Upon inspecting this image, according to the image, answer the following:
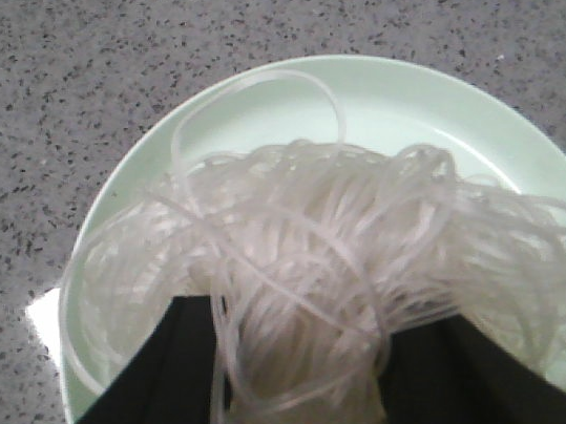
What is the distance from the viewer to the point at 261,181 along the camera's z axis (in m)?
0.13

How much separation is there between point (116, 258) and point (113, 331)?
0.02 meters

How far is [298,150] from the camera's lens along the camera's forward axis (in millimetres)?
138

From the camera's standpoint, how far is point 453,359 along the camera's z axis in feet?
0.30

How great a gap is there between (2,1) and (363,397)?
21.8cm

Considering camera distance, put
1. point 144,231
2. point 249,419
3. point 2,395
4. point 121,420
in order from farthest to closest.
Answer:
point 2,395
point 144,231
point 249,419
point 121,420

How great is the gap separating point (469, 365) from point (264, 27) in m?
0.18

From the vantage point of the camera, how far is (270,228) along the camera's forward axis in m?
0.12

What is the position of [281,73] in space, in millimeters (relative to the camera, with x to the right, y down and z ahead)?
(0, -52, 192)

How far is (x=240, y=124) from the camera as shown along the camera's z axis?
0.644 feet

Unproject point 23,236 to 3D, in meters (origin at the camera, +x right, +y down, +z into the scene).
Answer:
(-0.092, 0.009, 0.187)

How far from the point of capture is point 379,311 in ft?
0.34

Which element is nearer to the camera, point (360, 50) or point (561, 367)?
point (561, 367)

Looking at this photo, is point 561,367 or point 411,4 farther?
point 411,4

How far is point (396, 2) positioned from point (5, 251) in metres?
0.19

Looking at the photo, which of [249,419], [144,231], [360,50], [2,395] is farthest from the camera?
[360,50]

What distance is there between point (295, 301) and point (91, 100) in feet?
0.47

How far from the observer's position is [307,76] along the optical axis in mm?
192

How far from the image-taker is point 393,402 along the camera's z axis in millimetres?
97

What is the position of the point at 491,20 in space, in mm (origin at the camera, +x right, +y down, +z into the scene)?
(93, -85, 227)

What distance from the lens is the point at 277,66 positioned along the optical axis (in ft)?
0.62

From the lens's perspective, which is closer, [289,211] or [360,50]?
[289,211]

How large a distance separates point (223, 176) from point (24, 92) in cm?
11.8
